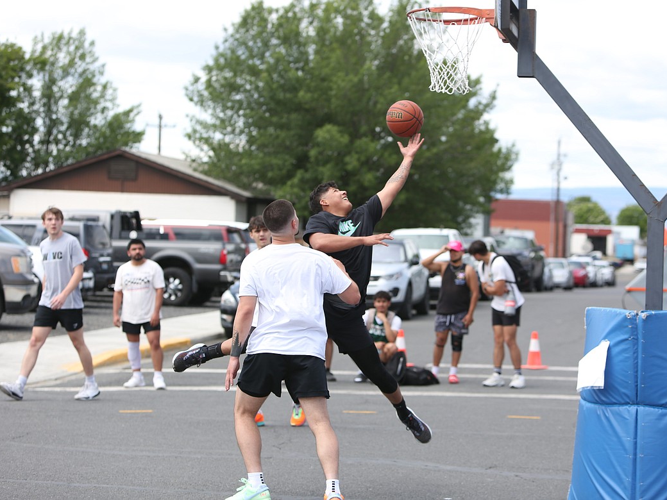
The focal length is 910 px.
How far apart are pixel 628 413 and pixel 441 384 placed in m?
7.22

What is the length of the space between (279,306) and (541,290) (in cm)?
3624

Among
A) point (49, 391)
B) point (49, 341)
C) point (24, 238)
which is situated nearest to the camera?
point (49, 391)

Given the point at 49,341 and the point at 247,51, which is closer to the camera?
the point at 49,341

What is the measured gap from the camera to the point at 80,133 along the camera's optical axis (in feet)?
189

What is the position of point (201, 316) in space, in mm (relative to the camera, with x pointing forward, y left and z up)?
(20115, 2898, -1474)

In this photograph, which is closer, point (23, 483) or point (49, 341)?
point (23, 483)

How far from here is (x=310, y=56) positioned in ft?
124

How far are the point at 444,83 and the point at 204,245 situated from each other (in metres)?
16.0

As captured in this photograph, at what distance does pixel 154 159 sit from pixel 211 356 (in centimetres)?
3762

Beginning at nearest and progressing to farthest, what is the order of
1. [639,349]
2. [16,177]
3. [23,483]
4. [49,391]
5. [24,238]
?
[639,349] < [23,483] < [49,391] < [24,238] < [16,177]

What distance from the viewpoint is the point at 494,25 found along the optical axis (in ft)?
18.6

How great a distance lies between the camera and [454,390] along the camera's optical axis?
11.5 meters

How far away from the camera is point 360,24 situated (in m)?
36.6

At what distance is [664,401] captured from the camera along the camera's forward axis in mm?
4816

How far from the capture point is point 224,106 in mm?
38408

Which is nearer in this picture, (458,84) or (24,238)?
(458,84)

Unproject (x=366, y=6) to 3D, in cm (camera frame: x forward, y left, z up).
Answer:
(3677, -133, 982)

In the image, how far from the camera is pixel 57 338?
15.6 meters

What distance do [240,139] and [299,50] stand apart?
15.4 ft

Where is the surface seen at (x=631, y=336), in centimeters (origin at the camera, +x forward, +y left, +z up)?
(491, -161, -47)

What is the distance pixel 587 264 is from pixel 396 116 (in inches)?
1852

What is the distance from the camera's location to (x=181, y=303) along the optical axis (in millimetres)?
22887
